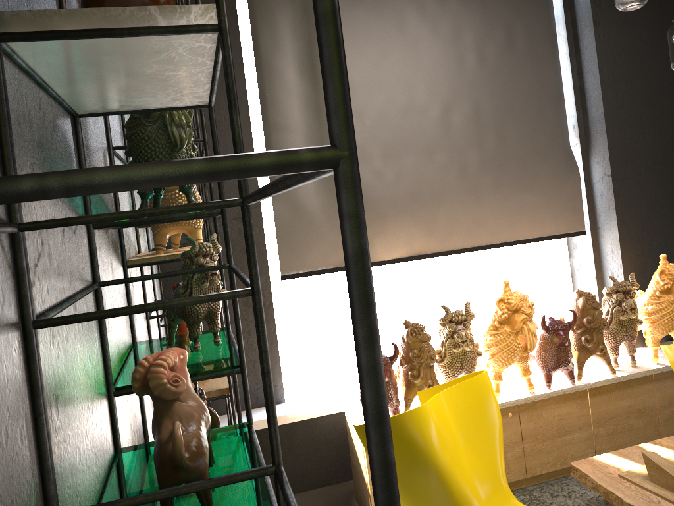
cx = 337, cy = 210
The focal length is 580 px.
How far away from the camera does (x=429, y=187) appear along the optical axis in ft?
12.5

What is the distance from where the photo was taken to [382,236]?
12.2 feet

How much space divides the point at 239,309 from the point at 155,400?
8.44 feet

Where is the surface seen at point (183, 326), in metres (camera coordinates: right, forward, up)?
(-0.48, 1.83, -0.36)

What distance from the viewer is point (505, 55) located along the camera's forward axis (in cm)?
398

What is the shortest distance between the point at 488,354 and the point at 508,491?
3.03 feet

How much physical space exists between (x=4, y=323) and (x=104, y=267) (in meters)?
0.71

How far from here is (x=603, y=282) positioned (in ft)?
13.5

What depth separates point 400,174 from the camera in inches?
148

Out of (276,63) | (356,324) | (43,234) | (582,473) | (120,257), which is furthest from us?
(276,63)

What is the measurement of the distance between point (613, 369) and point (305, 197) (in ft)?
6.80

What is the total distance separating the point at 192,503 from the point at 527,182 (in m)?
3.52

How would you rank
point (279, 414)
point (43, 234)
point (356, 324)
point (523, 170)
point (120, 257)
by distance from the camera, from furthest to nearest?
point (523, 170)
point (279, 414)
point (120, 257)
point (43, 234)
point (356, 324)

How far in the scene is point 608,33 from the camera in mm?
3929

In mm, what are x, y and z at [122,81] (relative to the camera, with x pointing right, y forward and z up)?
(-346, 939, 208)

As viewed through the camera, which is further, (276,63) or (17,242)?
(276,63)

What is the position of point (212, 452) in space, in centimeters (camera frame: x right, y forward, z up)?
(-21, 100, -41)

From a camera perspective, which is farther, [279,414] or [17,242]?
[279,414]

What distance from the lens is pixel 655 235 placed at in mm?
3977

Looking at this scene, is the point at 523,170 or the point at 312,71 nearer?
the point at 312,71

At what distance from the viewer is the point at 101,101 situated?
41.6 inches

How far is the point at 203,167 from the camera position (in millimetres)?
236

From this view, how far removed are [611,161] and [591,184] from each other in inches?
10.0
